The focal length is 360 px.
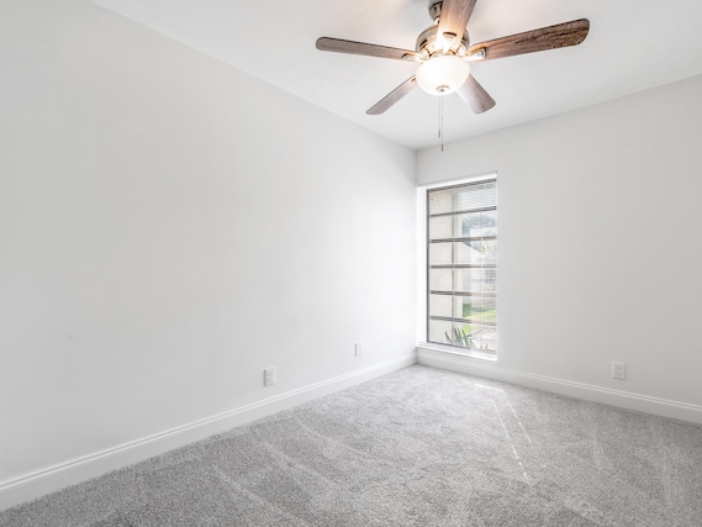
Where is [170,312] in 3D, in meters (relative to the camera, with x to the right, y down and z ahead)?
(-1.07, 0.29, 2.20)

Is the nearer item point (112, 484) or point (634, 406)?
point (112, 484)

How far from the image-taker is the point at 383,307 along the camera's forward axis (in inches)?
143

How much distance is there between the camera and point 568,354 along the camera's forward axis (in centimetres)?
298

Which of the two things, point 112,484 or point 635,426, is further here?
point 635,426

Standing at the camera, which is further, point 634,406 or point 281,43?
point 634,406

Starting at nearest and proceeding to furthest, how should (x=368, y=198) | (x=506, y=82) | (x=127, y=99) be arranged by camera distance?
(x=127, y=99) → (x=506, y=82) → (x=368, y=198)

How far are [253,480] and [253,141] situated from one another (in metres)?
2.12

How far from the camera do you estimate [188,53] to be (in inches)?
90.1

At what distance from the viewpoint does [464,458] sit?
79.0 inches

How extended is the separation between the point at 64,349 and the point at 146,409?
1.76ft

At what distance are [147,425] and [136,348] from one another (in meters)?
0.45

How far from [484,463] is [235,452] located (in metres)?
1.42

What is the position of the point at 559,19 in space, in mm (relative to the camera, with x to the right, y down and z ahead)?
(1137, -1329, 1905)

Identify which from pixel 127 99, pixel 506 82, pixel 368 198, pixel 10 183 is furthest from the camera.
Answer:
pixel 368 198

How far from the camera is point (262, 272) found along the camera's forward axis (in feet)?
8.69

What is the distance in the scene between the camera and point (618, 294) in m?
2.73

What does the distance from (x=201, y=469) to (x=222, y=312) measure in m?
0.90

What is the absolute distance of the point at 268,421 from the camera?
2552mm

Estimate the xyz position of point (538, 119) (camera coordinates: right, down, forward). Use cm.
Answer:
(169, -130, 315)

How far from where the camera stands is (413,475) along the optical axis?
1853mm

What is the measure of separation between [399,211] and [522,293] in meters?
1.48

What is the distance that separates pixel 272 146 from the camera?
2717 millimetres
